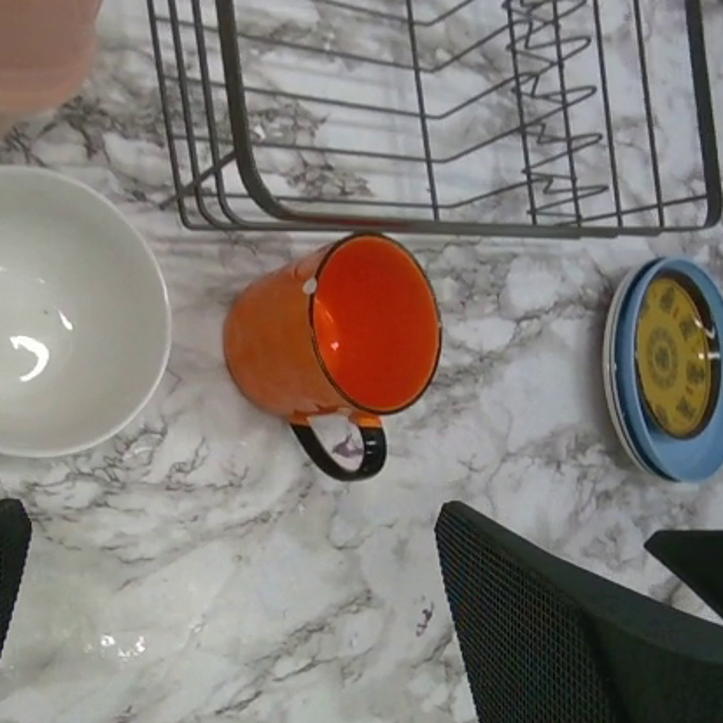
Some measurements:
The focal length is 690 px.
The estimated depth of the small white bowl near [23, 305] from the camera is 32 cm.
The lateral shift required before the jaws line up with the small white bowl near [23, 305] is 11 cm to the left.
